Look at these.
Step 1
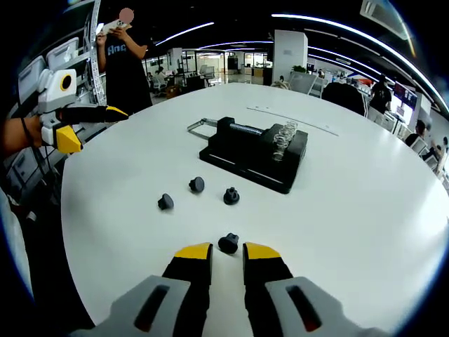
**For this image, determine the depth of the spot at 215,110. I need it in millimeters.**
about 430mm

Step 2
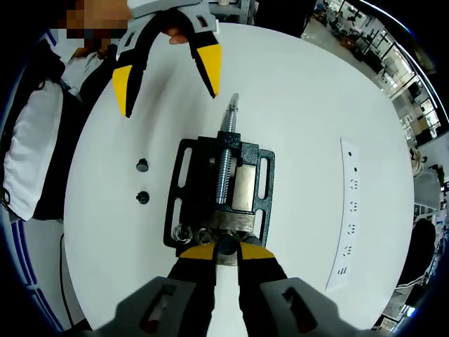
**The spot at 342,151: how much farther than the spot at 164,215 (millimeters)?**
about 34mm

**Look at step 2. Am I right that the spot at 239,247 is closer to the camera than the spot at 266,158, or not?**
yes

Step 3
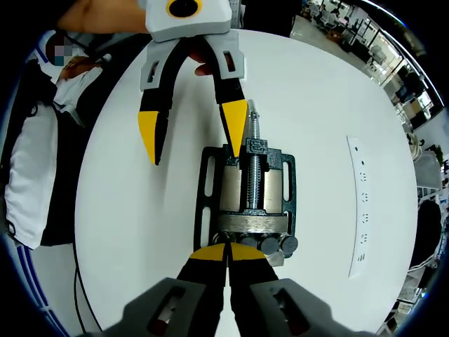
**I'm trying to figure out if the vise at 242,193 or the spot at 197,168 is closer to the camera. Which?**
the vise at 242,193

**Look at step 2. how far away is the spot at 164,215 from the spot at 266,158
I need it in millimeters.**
about 165mm

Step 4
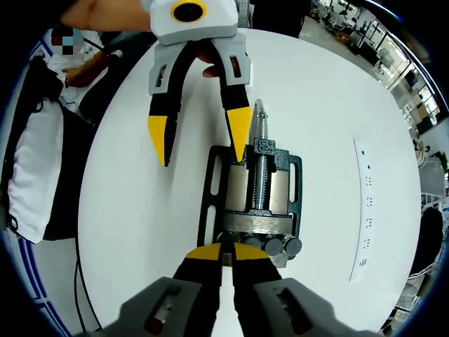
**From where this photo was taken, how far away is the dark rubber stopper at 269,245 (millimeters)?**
about 125mm

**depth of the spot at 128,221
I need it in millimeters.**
about 188mm

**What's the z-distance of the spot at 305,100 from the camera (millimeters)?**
about 242mm

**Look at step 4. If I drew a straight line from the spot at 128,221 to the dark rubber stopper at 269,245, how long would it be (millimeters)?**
about 208mm

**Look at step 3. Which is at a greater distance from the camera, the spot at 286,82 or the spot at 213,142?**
the spot at 286,82

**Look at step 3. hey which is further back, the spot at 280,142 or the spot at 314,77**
the spot at 314,77

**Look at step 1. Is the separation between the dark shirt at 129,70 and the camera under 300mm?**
no

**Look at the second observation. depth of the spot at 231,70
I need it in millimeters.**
about 250mm

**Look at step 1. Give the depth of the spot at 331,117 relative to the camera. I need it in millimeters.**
about 427mm

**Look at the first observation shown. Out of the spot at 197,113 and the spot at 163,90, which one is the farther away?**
the spot at 163,90

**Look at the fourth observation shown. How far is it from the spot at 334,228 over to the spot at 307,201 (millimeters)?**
about 74mm

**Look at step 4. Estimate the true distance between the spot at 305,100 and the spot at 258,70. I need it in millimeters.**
about 119mm

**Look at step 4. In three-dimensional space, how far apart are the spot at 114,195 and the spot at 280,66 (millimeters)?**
about 436mm

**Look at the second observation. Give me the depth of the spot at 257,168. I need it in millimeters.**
about 196mm

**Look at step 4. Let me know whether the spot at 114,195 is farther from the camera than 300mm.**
no

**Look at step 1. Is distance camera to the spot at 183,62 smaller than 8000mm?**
yes

